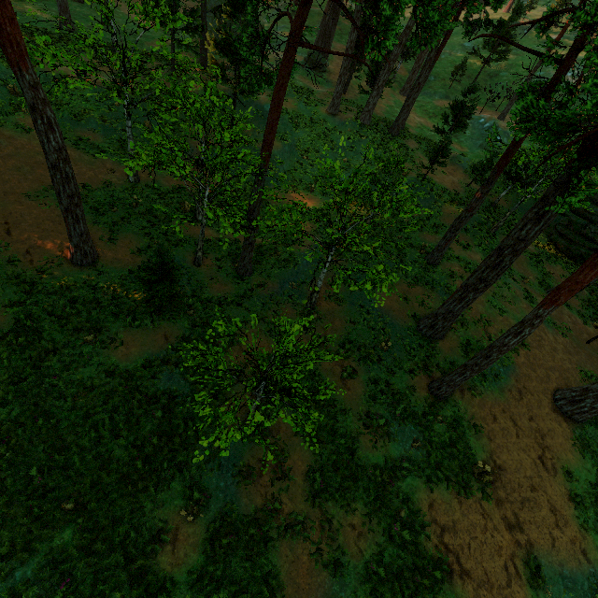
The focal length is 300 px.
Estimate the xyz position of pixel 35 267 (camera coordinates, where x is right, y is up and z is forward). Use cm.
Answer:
(-1104, 131, 1251)

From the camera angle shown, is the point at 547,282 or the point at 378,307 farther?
the point at 547,282

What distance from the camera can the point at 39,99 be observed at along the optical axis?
8.89 meters

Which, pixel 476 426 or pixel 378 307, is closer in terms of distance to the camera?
pixel 476 426

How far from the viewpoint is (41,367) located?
401 inches

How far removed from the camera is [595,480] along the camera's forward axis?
12438mm

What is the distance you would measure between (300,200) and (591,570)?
2387 cm

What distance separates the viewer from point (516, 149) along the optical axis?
13.6 metres

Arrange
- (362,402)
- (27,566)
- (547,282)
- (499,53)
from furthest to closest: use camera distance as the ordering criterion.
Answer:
(499,53)
(547,282)
(362,402)
(27,566)

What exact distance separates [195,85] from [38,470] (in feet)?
92.3

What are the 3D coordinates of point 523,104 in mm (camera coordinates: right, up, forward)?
(5763, 4996, 7668)

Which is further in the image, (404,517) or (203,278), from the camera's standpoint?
(203,278)

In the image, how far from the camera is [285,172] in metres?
24.2

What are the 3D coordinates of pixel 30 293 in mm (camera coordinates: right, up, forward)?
(-10522, 201, 11711)

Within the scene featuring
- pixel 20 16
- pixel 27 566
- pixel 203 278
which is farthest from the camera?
pixel 20 16

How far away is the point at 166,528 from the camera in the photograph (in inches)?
332

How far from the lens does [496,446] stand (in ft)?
40.9

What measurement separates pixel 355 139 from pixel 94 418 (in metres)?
27.7

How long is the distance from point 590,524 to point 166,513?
596 inches

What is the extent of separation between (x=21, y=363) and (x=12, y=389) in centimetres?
97

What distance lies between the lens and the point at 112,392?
34.1ft

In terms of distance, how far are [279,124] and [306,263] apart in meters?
14.9

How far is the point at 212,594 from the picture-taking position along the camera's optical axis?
25.6 ft
